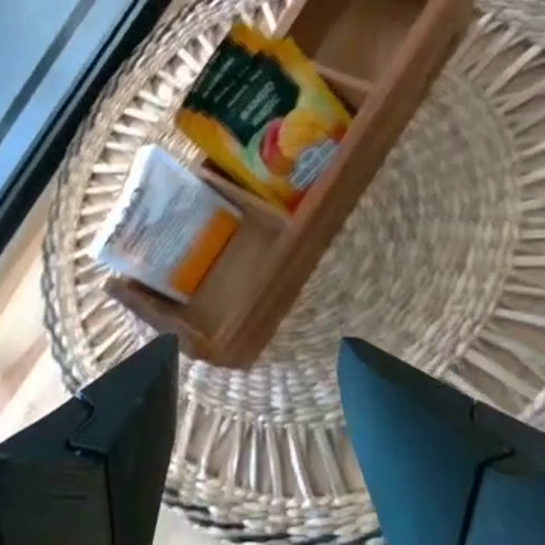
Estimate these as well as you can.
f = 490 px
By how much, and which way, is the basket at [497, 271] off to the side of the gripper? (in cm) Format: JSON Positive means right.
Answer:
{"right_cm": 12.8}
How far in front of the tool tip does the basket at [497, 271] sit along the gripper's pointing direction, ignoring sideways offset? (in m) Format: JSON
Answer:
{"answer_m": 0.137}
